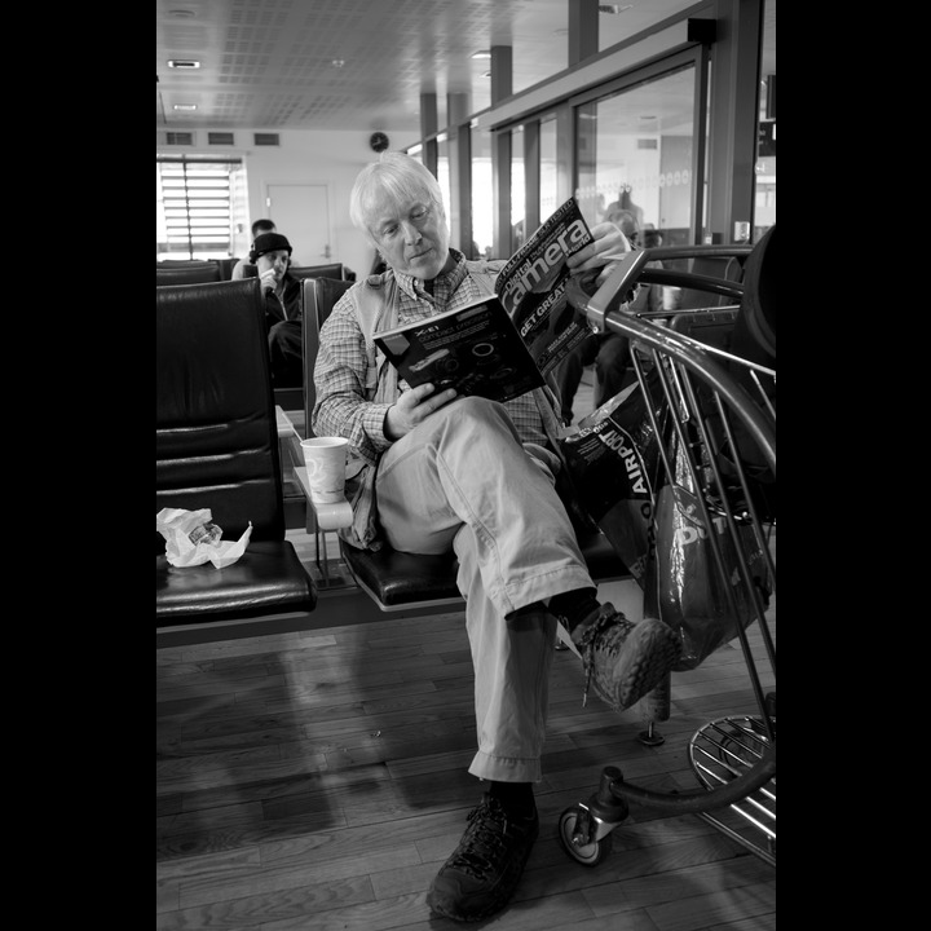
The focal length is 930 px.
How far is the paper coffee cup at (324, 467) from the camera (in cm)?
180.2
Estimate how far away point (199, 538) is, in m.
1.898
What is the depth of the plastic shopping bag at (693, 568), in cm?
144.1
